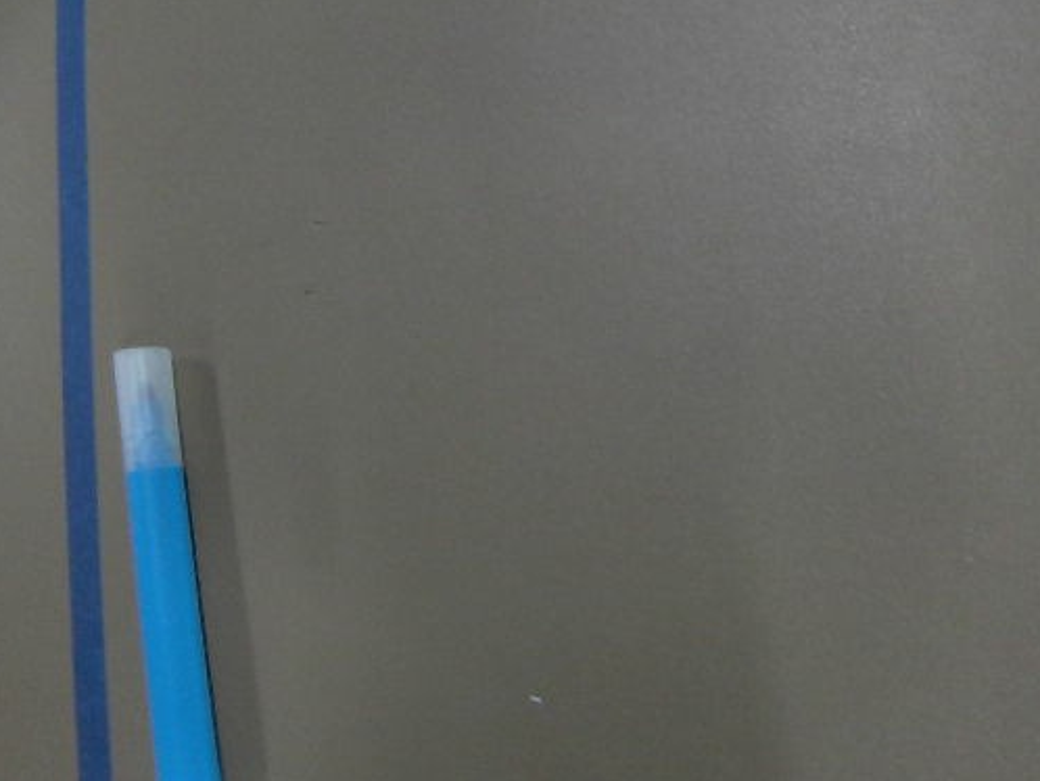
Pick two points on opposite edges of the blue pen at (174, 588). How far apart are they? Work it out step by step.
Physical size ≈ 1.6 cm
Endpoints: (138, 593), (198, 586)
Size in the image = √((198 − 138)² + (593 − 586)²) = 60 px
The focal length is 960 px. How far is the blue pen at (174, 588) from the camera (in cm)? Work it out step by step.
Distance = focal length × physical size / size in the image = 960 × 1.6 / 60 = 25.6 cm
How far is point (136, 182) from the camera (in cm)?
29.8
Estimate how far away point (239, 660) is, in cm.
26.8
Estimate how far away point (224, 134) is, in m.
0.296
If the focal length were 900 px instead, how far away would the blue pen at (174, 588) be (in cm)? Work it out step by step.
Distance = focal length × physical size / size in the image = 900 × 1.6 / 60 = 24.0 cm
